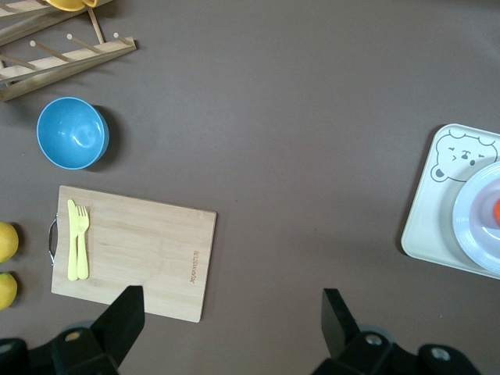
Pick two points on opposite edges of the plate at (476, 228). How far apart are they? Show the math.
True size ~ 17.4 cm
Edge pixels: (476, 173), (476, 262)
Size in pixels = 262 - 173 = 89 px
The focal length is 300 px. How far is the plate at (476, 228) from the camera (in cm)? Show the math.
Distance from the camera = focal length * true size / size in pixels = 300 * 17.4 / 89 = 58.7 cm
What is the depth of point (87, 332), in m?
0.108
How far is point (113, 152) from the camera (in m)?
0.616
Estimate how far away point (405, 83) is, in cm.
56.5
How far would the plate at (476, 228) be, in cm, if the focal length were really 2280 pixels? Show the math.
Distance from the camera = focal length * true size / size in pixels = 2280 * 17.4 / 89 = 445.8 cm
